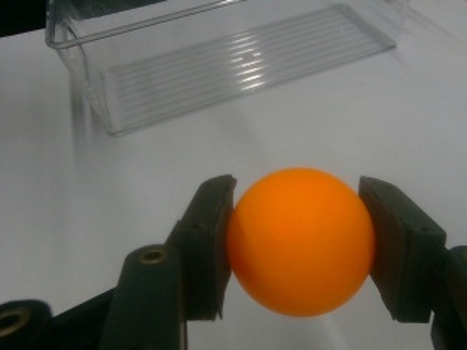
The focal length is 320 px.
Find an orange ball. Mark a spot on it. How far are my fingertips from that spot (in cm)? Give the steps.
Where the fingertips would meet: pixel (291, 197), depth: about 11.2 cm
Orange ball: pixel (299, 234), depth: about 7.5 cm
Ahead = object depth - fingertip depth = 7.5 - 11.2 = -3.7 cm
Right of the fingertips: about -0.1 cm
Down from the fingertips: about 0.6 cm
Total distance = sqrt(ahead^2 + right^2 + down^2) = sqrt((-3.7)^2 + (-0.1)^2 + 0.6^2) = 3.7 cm
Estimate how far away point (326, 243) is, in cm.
7.5
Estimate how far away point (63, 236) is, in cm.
19.1
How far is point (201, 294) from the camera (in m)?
0.07
